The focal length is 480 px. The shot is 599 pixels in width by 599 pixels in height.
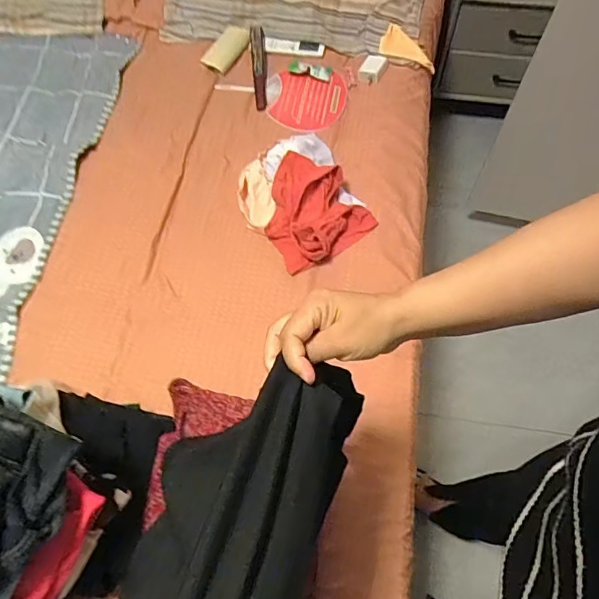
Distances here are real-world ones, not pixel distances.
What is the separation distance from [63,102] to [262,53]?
52.5 cm

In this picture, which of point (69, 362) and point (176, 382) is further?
point (69, 362)

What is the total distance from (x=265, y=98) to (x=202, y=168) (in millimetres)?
256

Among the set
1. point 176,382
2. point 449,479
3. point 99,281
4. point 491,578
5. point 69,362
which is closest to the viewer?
point 176,382

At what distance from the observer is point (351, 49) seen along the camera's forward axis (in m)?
1.246

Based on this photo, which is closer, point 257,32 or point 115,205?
point 115,205

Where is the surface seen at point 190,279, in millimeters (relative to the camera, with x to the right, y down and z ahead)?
(-218, -40, 954)

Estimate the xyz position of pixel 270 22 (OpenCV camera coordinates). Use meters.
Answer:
(-0.077, -0.750, 1.290)

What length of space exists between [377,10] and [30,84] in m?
0.924

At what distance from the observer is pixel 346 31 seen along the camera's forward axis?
125.4 centimetres

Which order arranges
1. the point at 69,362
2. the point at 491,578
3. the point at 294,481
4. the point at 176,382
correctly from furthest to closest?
the point at 491,578 → the point at 69,362 → the point at 176,382 → the point at 294,481

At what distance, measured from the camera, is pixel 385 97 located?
114.9 centimetres

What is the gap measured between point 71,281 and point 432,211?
1.176 metres

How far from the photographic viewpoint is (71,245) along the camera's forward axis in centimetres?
97.9

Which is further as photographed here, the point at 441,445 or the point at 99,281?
the point at 441,445

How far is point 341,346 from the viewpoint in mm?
380

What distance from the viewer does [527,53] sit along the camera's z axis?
5.152 ft

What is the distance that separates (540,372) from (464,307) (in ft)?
3.589

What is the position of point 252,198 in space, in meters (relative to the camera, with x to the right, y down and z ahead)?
(-0.097, -0.206, 0.972)

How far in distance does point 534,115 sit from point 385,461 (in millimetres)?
914

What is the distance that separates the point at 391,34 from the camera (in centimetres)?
123.7

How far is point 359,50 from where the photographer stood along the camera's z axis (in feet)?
4.074

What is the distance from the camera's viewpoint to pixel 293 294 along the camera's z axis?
2.962 feet
